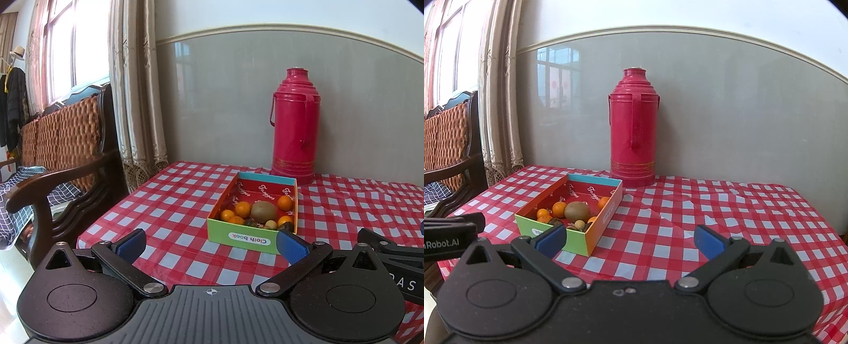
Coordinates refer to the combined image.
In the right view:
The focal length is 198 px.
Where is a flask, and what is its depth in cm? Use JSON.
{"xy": [633, 127], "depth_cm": 51.9}
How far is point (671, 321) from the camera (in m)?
0.040
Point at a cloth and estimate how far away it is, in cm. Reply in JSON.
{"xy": [716, 212], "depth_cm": 47.6}
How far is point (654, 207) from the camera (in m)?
0.506
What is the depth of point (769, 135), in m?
0.581
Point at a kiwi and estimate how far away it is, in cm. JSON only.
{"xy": [577, 210], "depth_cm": 41.1}
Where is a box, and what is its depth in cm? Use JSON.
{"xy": [594, 230], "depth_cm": 34.6}
